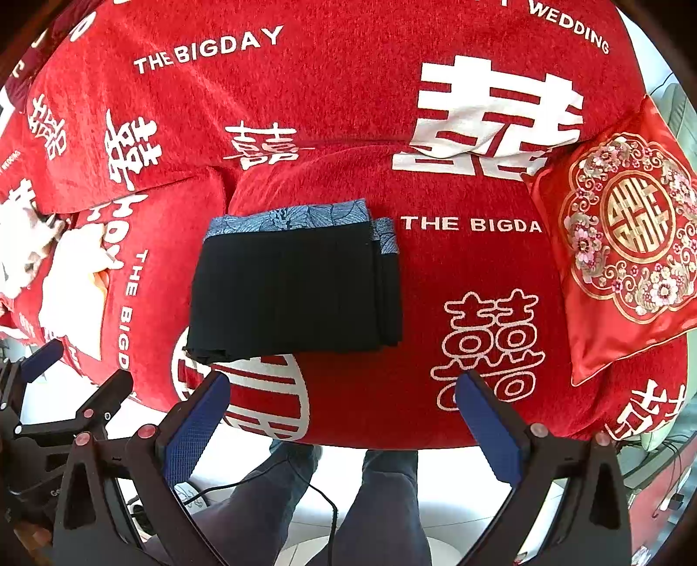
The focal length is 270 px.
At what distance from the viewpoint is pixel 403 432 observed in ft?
1.144

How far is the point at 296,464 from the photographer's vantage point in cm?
57.5

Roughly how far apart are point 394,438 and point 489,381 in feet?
0.534

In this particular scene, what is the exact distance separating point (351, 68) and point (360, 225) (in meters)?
0.268

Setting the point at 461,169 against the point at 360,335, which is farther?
the point at 461,169

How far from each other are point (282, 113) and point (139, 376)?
1.853 ft

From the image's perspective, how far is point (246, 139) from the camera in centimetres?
44.0

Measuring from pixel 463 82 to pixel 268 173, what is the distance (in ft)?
1.336

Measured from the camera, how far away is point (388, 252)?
0.339m

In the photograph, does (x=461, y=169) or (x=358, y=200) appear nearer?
(x=358, y=200)

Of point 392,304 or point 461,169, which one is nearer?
point 392,304

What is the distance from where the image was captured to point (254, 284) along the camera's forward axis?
33.4 centimetres

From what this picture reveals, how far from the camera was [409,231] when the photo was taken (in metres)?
0.405

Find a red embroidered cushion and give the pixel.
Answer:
[627,244]

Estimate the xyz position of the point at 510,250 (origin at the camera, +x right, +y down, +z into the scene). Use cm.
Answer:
(27.9, -7.5, 38.0)

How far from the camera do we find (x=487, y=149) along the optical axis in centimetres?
40.1

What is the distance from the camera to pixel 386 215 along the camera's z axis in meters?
0.418

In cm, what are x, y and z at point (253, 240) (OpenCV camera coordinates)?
(-12.1, -7.5, 34.7)
